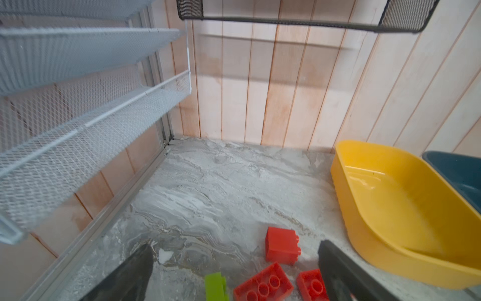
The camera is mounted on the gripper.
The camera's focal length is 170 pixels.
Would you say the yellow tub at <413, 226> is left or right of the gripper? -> right
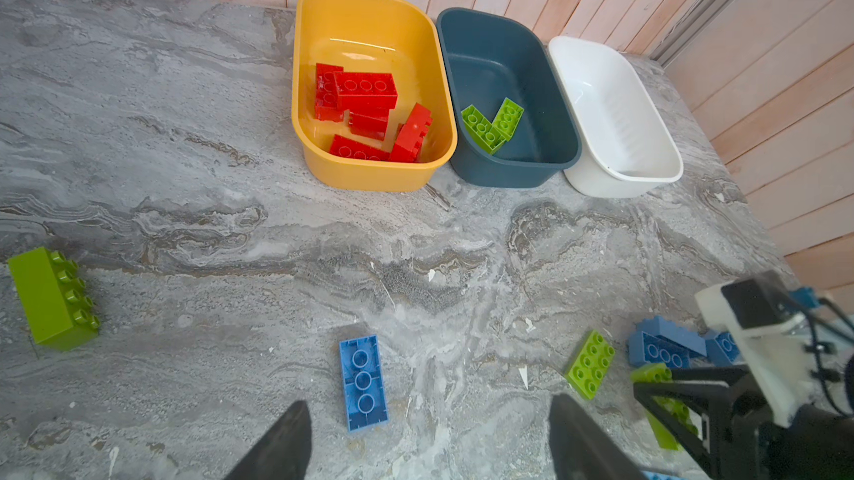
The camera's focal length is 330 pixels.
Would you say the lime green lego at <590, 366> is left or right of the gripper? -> right
